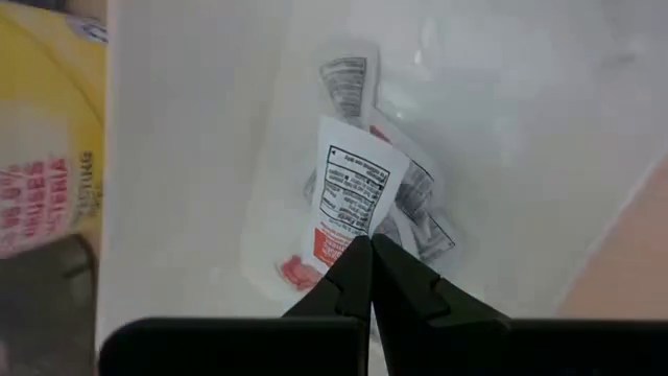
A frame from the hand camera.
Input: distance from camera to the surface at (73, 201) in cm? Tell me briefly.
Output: I'd say 13.0 centimeters.
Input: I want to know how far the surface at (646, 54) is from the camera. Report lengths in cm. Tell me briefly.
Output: Approximately 10.9 centimeters.
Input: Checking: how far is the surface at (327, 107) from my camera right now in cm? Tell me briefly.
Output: It's roughly 15.2 centimeters from the lens.
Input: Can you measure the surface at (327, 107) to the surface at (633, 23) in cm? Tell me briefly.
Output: The distance is about 11.0 centimeters.
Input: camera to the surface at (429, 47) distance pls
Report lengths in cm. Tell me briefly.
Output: The surface at (429, 47) sits about 13.2 centimeters away.
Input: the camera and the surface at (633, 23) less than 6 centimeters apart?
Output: no
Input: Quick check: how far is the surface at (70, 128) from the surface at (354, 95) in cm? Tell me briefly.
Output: Around 11.1 centimeters, point to point.
